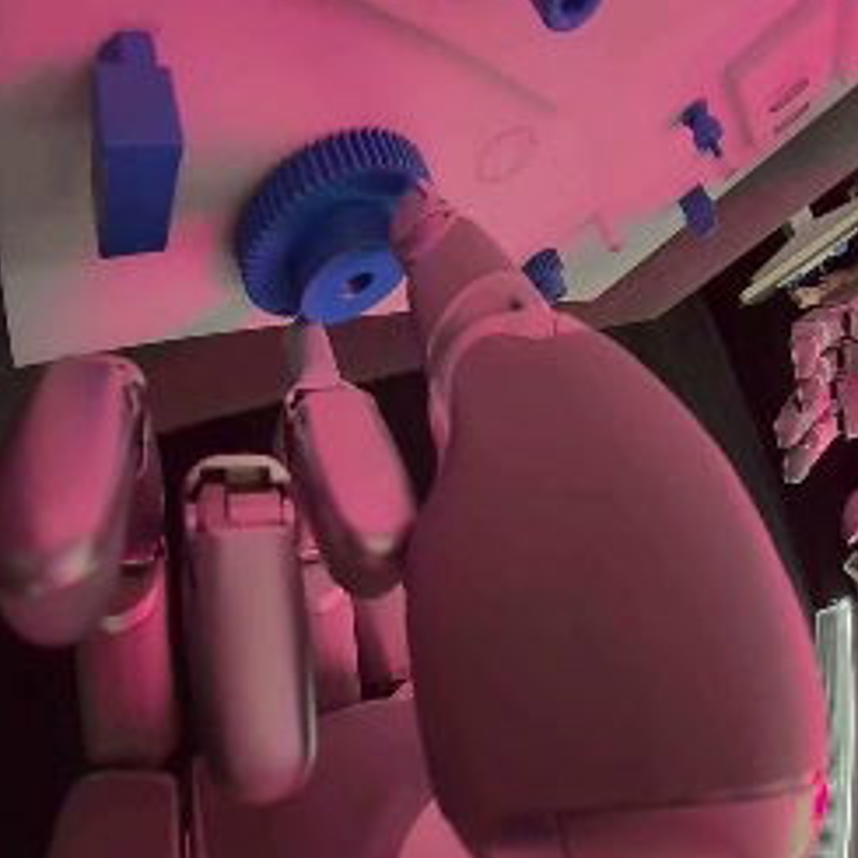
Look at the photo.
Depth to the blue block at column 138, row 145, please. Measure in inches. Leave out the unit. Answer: 2.3
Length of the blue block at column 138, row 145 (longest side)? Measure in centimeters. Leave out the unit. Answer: 3.2
